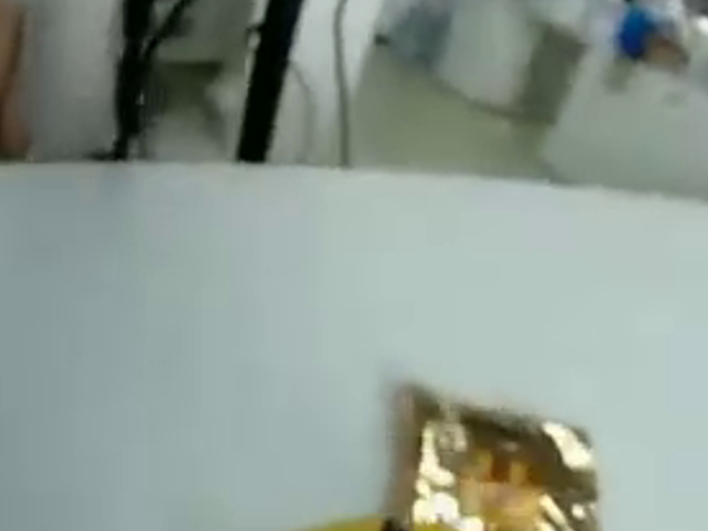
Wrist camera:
<question>Distance between the point at [540, 98] and the crinkled gold foil sachet at [502, 488] please
Report lengths in meters. Format: JSON</question>
<answer>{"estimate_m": 3.00}</answer>
<question>Relative to the camera, is the point at [192, 328] farther off than the crinkled gold foil sachet at [502, 488]? Format: JSON</question>
<answer>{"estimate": true}</answer>
<question>Is the point at [435, 179] farther from the camera than the point at [164, 491], or is it the other way around? Format: JSON</question>
<answer>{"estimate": "point at [435, 179]"}</answer>
<question>Tell me how far into the scene the point at [307, 182] sits, measured from the camera. Report lengths in meters. Format: JSON</question>
<answer>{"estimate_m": 0.26}</answer>
